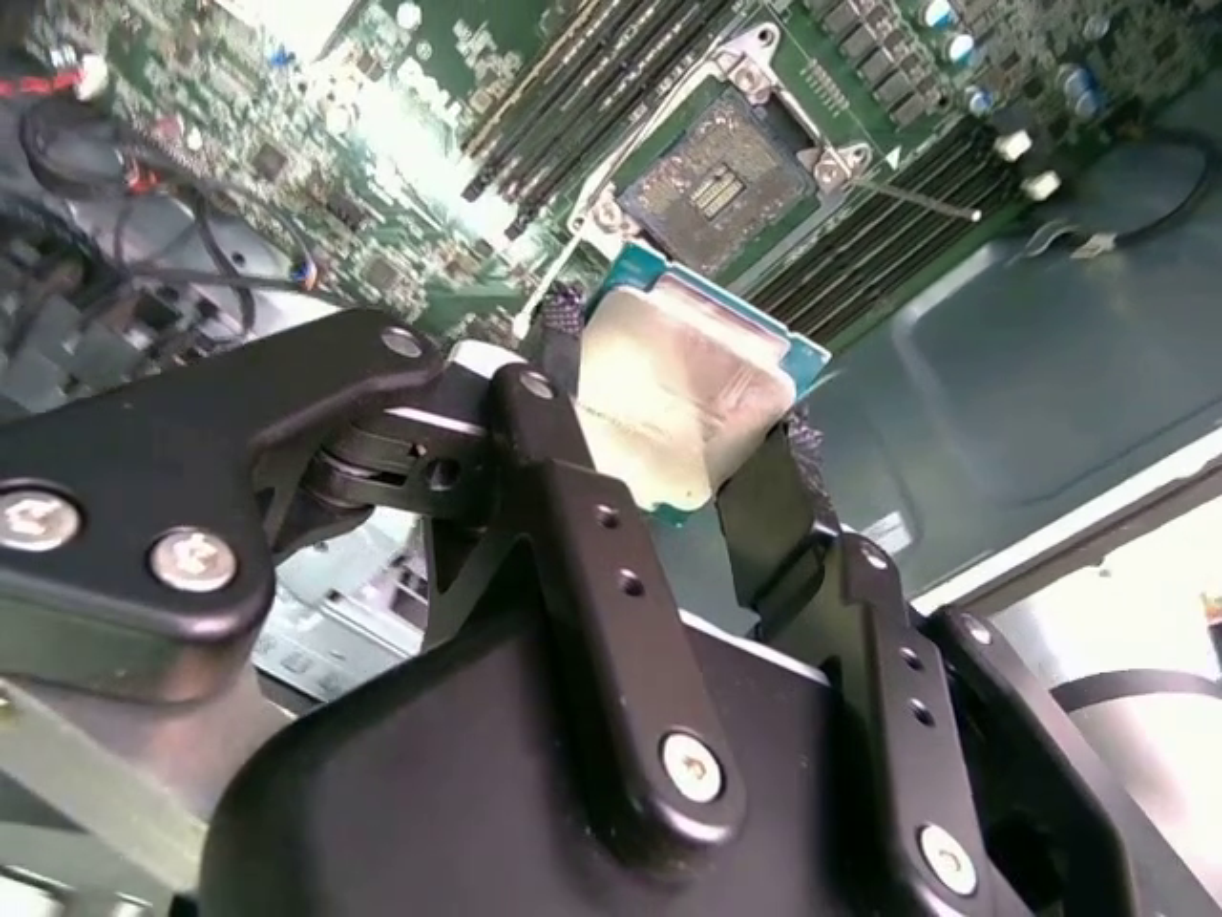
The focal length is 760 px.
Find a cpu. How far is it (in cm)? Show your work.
Location: (678, 392)
Edges: (580, 334), (759, 444)
Size in pixels = sqrt((759 - 580)**2 + (444 - 334)**2) = 210 px
Physical size ~ 4.2 cm
Depth = focal length * physical size / size in pixels = 760 * 4.2 / 210 = 15.2 cm
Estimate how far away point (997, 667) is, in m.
0.10
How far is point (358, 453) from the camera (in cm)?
9.9
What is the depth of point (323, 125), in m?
0.28
